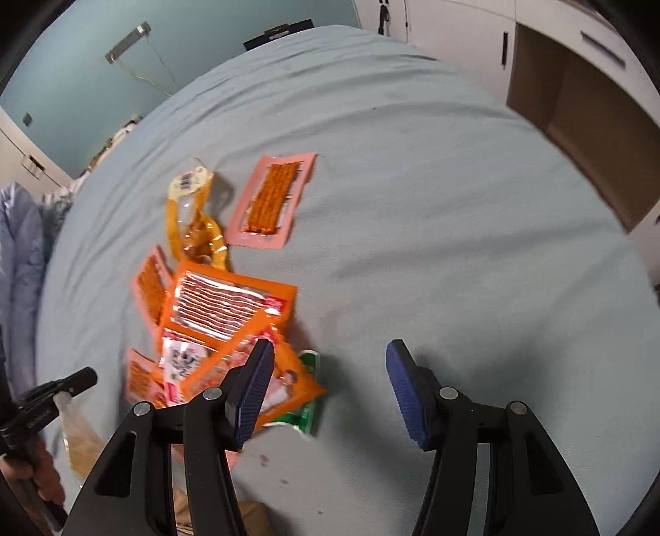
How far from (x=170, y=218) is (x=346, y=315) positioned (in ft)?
0.640

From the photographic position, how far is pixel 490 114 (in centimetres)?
19.3

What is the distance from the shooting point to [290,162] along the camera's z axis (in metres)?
0.225

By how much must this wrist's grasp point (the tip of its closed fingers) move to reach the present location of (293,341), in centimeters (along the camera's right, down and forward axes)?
(-2.3, 0.3, 3.5)

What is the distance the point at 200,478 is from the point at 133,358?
0.772ft

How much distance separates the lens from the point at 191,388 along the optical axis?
147 millimetres

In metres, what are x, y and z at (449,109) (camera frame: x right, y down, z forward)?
(0.133, -0.187, 0.207)

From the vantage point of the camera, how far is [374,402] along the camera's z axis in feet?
0.453

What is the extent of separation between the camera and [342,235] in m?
0.183

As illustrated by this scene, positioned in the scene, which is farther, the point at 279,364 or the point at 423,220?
the point at 423,220

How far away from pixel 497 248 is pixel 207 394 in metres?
0.186

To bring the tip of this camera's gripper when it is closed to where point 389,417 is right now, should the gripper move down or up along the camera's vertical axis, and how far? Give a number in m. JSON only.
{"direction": "down", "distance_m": 0.044}

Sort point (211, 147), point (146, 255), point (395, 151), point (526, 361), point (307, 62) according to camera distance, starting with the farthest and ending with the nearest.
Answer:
point (307, 62), point (211, 147), point (146, 255), point (395, 151), point (526, 361)

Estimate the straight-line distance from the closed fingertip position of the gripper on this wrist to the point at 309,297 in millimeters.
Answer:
52

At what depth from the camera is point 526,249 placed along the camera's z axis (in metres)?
0.141

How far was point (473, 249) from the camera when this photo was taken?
0.153 meters

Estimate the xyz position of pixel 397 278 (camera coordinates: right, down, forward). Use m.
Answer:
(0.045, -0.002, 0.161)

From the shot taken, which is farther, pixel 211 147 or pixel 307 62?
pixel 307 62

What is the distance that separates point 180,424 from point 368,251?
0.149m

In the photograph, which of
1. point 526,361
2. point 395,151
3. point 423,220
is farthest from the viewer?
point 395,151

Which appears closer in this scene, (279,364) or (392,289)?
(279,364)

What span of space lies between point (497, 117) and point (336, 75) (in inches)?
9.05

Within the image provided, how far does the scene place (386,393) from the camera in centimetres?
13.8

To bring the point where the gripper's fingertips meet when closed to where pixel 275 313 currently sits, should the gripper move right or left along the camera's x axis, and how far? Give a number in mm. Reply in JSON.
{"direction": "left", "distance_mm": 36}

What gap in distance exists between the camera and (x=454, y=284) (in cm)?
14.9

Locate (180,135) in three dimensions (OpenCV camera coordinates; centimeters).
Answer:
(-26.5, -26.3, 35.1)

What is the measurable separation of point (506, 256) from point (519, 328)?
2.00 inches
